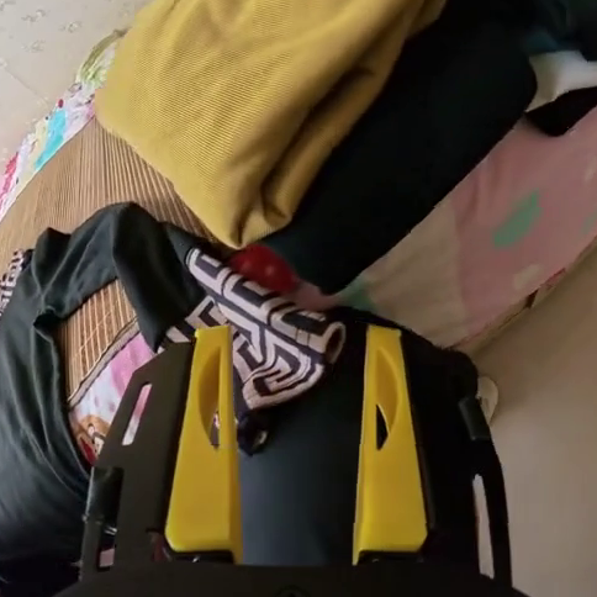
Operator: what depth is the shirt located at (22,399) at
In centimetres, please.
Robot: 39.4 cm.
Operator: I want to know how far the spot at pixel (27,487) is from the camera. In centimetres, please.
Robot: 34.6 cm.
Operator: the depth at the spot at pixel (26,148), in centimetres?
Robot: 138.4 cm.
Operator: the depth at the spot at pixel (56,231), in centimetres?
Robot: 53.9 cm.
Operator: In terms of distance to the camera, which is greater: the spot at pixel (107,143) or the spot at pixel (6,143)?
Robot: The spot at pixel (6,143).
Operator: Find the depth of the spot at pixel (41,72). In centimetres, please.
Robot: 128.3 cm.
